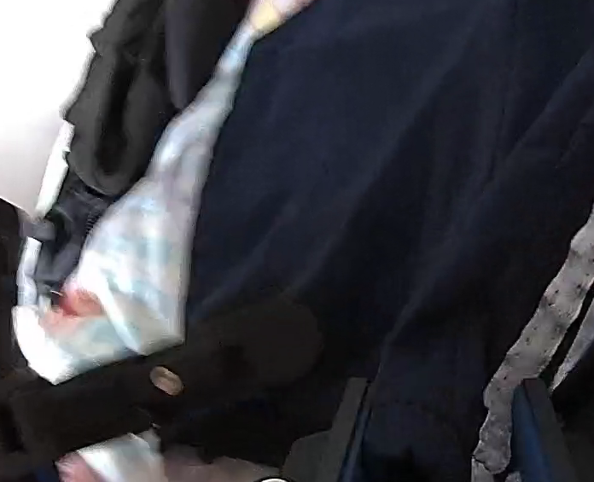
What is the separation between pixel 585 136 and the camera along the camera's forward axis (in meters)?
0.120

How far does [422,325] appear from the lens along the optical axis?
135mm

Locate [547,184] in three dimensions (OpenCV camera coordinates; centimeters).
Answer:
(6.3, -1.5, 12.3)

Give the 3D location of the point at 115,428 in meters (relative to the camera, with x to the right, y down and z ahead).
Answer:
(-0.046, 0.043, 0.116)

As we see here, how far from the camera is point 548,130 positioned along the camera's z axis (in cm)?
12.6

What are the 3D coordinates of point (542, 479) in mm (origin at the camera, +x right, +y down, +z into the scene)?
(40, 42, 76)

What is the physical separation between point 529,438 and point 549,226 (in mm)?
57

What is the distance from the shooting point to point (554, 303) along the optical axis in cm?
11.4

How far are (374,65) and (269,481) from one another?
0.171 meters

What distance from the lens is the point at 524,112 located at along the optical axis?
13.6 cm

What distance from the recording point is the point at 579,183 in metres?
0.119

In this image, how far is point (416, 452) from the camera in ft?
0.397

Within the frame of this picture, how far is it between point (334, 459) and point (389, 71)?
0.154 metres

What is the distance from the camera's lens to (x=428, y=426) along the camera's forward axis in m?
0.123

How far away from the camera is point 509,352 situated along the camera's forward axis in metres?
0.118
